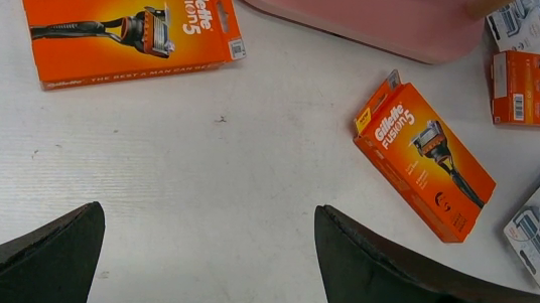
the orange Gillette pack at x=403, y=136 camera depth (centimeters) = 45.1
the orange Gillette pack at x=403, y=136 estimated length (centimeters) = 19.1
